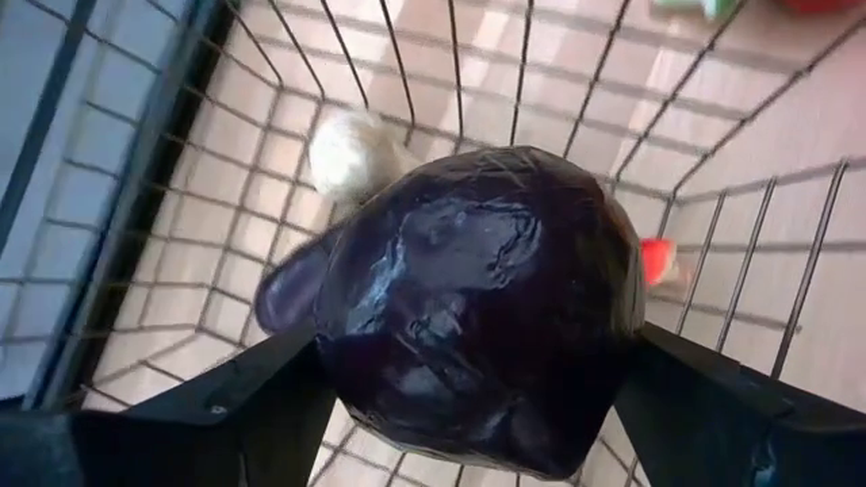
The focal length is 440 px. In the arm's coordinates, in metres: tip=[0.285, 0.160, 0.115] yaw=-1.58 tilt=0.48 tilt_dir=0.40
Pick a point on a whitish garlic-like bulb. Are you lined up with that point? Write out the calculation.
Whitish garlic-like bulb: pixel (359, 157)
Spot straight below the gripper: (477, 324)
Gap right in the image ≈ -0.066 m
Gap up in the image ≈ 0.071 m
Image right, in the arm's axes = (cos(yaw), sin(yaw)) = (cos(-1.58), sin(-1.58)) = (-0.009, -1.000)
Image up, in the arm's axes = (-sin(yaw), cos(yaw)) = (1.000, -0.009)
Move = gap right * image right + gap up * image up = -0.066 * (-0.009, -1.000) + 0.071 * (1.000, -0.009) = (0.072, 0.065) m
New position = tip + move = (0.285, 0.160) + (0.072, 0.065) = (0.357, 0.225) m
Distance to move = sqrt(0.072^2 + 0.065^2) = 0.097 m
Lined up (within 0.02 m)? 0.097 >= 0.02, so no
